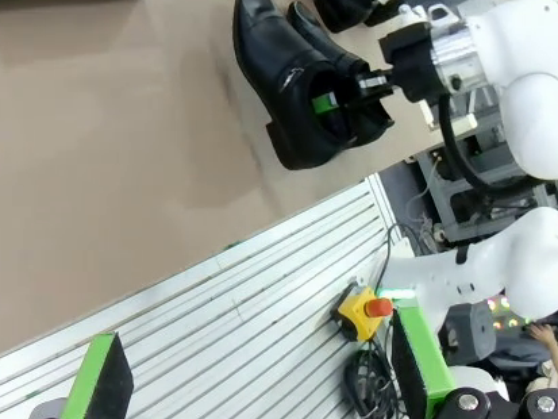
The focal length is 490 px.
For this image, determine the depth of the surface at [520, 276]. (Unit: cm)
approx. 79.9 cm
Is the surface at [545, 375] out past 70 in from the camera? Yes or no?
yes
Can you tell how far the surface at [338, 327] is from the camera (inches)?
approx. 36.7 in
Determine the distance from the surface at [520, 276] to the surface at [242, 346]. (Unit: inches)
approx. 19.7 in
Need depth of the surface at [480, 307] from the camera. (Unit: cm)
approx. 222.3 cm
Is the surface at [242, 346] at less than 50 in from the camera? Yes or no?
yes
